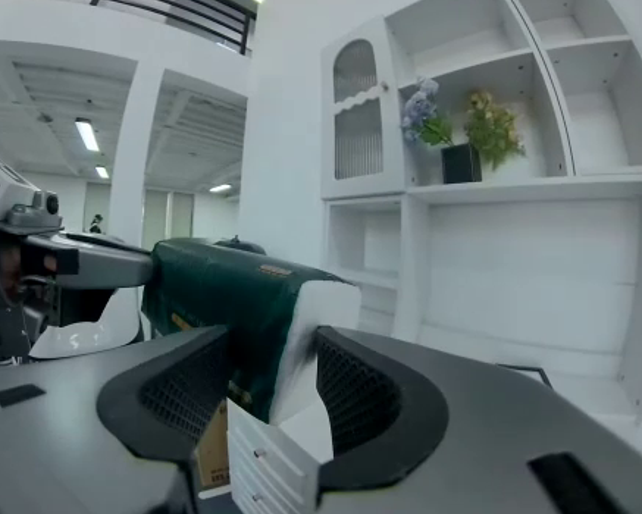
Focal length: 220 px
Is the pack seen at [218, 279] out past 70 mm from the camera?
Yes.

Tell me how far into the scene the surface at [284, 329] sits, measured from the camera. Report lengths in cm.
10.3 cm.

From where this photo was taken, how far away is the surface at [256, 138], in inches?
59.7 in.

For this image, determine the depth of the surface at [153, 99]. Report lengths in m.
1.029 m.

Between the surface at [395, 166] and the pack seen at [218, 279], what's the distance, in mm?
600 mm.

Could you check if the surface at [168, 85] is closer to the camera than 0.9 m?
No.

